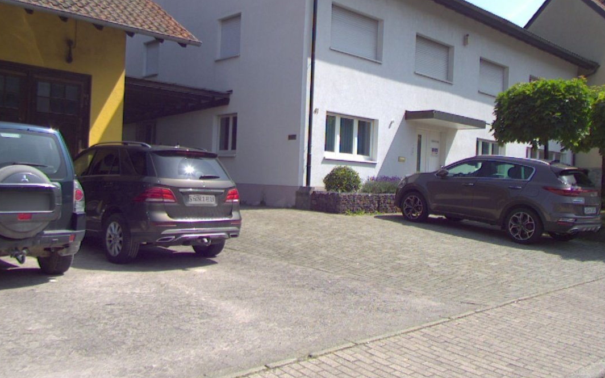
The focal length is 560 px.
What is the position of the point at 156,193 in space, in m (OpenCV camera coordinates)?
(-2.04, 0.06, 7.74)

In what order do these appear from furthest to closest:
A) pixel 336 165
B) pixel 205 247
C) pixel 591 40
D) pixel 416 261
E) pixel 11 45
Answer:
pixel 591 40 → pixel 336 165 → pixel 11 45 → pixel 205 247 → pixel 416 261

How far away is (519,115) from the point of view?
14.8 meters

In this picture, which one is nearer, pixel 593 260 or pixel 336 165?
pixel 593 260

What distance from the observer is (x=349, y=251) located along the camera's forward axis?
375 inches

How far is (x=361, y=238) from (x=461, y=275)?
2680 millimetres

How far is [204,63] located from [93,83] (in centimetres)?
528

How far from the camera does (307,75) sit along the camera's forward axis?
14617 mm

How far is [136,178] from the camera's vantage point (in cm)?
796

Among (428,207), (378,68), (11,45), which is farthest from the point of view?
(378,68)

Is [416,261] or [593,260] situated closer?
[416,261]

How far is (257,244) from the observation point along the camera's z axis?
33.8 feet

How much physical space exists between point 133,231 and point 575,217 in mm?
8174

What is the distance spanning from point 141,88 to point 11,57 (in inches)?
165

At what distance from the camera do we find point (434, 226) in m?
12.4

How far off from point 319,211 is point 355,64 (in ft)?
15.8

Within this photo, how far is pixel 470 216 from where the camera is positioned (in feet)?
40.7

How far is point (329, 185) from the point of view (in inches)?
580

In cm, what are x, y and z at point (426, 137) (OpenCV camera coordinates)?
(409, -164, 1903)

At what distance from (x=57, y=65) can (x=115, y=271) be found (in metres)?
6.85

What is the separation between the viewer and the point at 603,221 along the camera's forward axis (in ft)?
38.0

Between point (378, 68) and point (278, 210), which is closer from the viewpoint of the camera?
point (278, 210)

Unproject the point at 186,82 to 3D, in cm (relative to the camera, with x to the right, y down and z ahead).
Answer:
(-388, -340, 1843)
